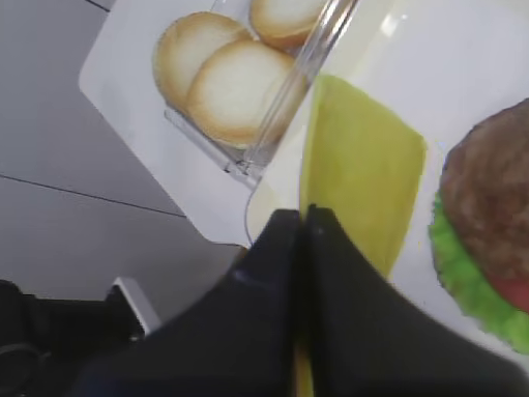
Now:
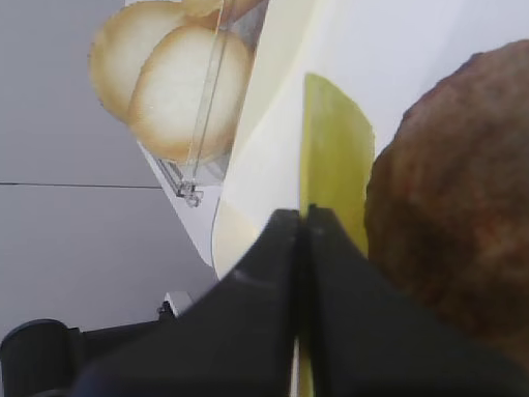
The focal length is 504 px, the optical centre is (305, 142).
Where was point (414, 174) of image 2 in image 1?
[482, 160]
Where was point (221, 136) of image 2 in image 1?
[273, 131]
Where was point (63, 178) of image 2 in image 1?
out of view
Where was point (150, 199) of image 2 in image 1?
[45, 201]
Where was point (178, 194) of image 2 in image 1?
[225, 170]
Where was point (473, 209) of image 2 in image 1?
[526, 180]
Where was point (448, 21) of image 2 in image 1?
[483, 79]
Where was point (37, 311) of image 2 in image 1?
out of view
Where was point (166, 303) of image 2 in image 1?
[115, 286]
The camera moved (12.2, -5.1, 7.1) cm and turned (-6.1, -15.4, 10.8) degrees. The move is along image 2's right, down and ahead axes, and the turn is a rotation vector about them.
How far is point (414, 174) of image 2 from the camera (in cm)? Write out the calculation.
Same point in image 1: (482, 160)
Lens distortion: small
Corrected for the turn = (482, 160) rotated by (6.1, 15.4, -10.8) degrees = (650, 52)
Parallax in x = 650 − 414 = 236 px
Pixels from centre = 650 − 305 = 345 px
Depth = (focal length × move right − pixels from centre × move ahead) ÷ parallax = (504 × 12.2 − 345 × 7.1) ÷ 236 = (6148.8 − 2449.5) ÷ 236 = 3699.3 ÷ 236 = 15.7 cm
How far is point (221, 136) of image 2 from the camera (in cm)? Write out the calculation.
Same point in image 1: (273, 131)
Lens distortion: small
Corrected for the turn = (273, 131) rotated by (6.1, 15.4, -10.8) degrees = (403, 70)
Parallax in x = 403 − 221 = 182 px
Pixels from centre = 403 − 305 = 98 px
Depth = (focal length × move right − pixels from centre × move ahead) ÷ parallax = (504 × 12.2 − 98 × 7.1) ÷ 182 = (6148.8 − 695.8) ÷ 182 = 5453 ÷ 182 = 30.0 cm
